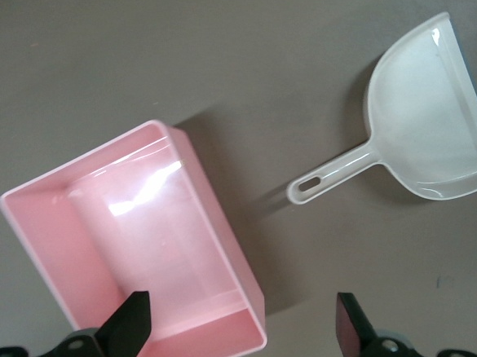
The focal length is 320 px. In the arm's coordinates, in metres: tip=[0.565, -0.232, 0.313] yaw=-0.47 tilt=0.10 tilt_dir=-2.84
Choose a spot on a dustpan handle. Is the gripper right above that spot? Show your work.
Dustpan handle: at (334, 172)
Where the gripper would land: (271, 199)
Offset right in the picture ~ 0.091 m
Offset up in the picture ~ 0.041 m
Picture right, in the arm's axes = (cos(yaw), sin(yaw)) = (cos(-0.47), sin(-0.47)) = (0.892, -0.453)
Picture up, in the arm's axes = (-sin(yaw), cos(yaw)) = (0.453, 0.892)
Move = offset right * picture right + offset up * picture up = 0.091 * (0.892, -0.453) + 0.041 * (0.453, 0.892) = (0.100, -0.005) m
Target = tip + move = (0.565, -0.232) + (0.100, -0.005) = (0.665, -0.237) m
Length of the move = sqrt(0.100**2 + (-0.005)**2) = 0.100 m
Lined up (within 0.02 m)? 0.100 >= 0.02, so no
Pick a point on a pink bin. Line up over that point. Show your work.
Pink bin: at (124, 220)
Where the gripper would land: (271, 199)
Offset right in the picture ~ -0.234 m
Offset up in the picture ~ -0.031 m
Picture right, in the arm's axes = (cos(yaw), sin(yaw)) = (cos(-0.47), sin(-0.47)) = (0.892, -0.453)
Picture up, in the arm's axes = (-sin(yaw), cos(yaw)) = (0.453, 0.892)
Move = offset right * picture right + offset up * picture up = -0.234 * (0.892, -0.453) + (-0.031) * (0.453, 0.892) = (-0.223, 0.078) m
Target = tip + move = (0.565, -0.232) + (-0.223, 0.078) = (0.342, -0.154) m
Length of the move = sqrt((-0.223)**2 + 0.078**2) = 0.236 m
Lined up before moving (within 0.02 m)? 0.236 >= 0.02, so no
